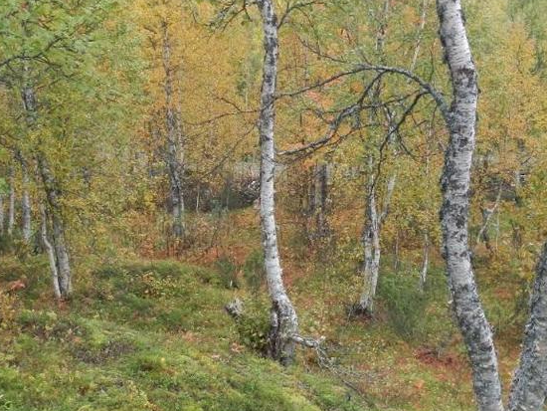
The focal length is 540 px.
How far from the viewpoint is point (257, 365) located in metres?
11.0

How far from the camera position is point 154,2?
69.9 ft

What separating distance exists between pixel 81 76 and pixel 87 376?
6.83 metres

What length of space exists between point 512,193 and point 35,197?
22.8m

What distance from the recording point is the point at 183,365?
9.95 metres

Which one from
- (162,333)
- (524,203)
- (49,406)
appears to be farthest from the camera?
(524,203)

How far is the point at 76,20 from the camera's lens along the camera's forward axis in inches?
369

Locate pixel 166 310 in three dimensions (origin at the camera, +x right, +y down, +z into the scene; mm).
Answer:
(-3176, 3105, 15727)

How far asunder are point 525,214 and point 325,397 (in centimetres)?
1188

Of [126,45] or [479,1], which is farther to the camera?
[479,1]

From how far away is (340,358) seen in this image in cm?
1468

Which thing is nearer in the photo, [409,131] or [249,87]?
[409,131]

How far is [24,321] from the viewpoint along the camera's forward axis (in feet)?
35.0

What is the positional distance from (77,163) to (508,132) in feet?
53.5

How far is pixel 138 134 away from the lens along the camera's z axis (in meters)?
23.7

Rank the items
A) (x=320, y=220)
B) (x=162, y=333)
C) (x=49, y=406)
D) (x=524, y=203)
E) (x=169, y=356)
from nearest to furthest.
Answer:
(x=49, y=406), (x=169, y=356), (x=162, y=333), (x=524, y=203), (x=320, y=220)

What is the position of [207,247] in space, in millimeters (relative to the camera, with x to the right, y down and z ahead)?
(-2775, 1726, 22155)

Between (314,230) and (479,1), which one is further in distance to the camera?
(314,230)

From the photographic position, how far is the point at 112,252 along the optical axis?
15129 millimetres

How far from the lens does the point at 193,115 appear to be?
23.5 meters

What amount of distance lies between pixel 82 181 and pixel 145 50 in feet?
27.9

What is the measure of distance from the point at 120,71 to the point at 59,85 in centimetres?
280

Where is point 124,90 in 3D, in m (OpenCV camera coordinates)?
(-4.33, -3.34, 15.29)
